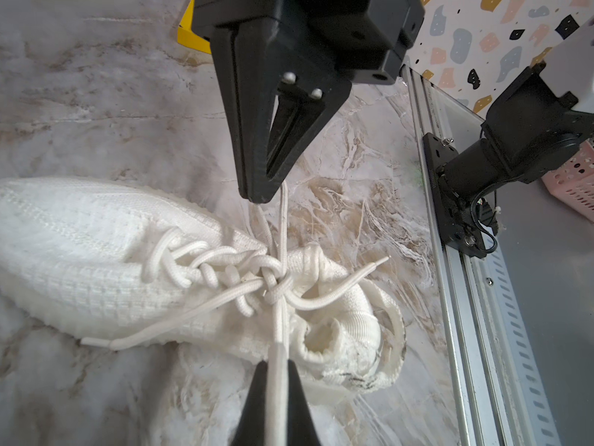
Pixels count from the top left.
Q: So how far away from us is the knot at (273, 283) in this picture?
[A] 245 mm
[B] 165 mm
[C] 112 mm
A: C
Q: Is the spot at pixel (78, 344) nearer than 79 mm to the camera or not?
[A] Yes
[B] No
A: B
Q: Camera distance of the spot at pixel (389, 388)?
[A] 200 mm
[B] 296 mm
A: A
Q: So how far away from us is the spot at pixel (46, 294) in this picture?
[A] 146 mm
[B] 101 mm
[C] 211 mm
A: B
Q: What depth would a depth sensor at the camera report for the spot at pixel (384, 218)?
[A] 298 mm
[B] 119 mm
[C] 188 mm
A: A
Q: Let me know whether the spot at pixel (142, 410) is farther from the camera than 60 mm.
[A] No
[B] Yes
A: B
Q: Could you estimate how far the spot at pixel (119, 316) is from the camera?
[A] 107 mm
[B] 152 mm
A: A
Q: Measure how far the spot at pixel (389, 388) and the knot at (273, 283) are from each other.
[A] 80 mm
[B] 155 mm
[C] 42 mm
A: B
